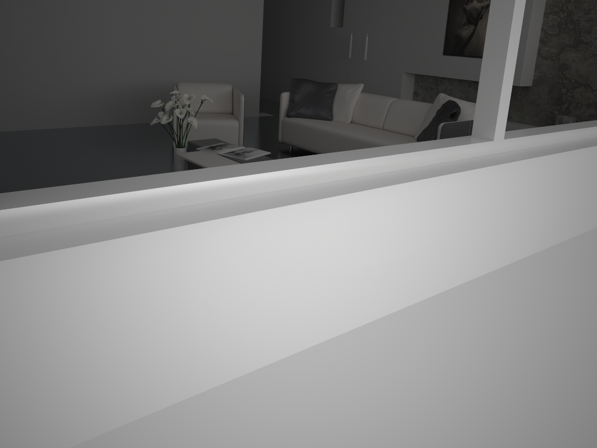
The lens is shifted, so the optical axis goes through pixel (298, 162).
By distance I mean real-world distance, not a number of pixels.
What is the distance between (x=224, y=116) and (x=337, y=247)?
12.4 feet

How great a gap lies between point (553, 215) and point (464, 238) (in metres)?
1.03

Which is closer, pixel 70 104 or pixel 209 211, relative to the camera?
pixel 209 211

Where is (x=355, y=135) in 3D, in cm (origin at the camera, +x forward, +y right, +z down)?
(519, 57, -27)

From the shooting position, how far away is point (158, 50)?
7.05 metres

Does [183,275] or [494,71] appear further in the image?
[494,71]

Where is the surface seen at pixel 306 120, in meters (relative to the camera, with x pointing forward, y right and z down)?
(5.84, 0.10, -0.48)

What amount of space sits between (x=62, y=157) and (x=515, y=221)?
13.8 feet

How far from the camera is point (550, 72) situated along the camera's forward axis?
625 centimetres

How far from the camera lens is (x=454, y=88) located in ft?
24.1

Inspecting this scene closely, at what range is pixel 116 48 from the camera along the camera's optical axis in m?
6.69

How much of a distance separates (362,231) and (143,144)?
4.17m

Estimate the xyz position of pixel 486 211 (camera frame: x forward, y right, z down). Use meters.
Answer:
(2.92, 1.07, 0.28)

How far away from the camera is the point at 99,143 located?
228 inches

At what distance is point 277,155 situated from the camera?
5745 mm

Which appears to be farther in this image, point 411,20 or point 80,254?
point 411,20

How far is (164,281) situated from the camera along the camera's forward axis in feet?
5.63

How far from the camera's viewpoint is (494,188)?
9.55 feet

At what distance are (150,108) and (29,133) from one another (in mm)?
1615

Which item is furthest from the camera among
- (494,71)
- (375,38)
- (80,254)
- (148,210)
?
(375,38)

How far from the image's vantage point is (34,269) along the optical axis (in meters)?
1.45

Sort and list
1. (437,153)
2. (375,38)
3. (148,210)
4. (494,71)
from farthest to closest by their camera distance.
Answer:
(375,38), (494,71), (437,153), (148,210)

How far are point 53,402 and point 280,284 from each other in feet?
2.84
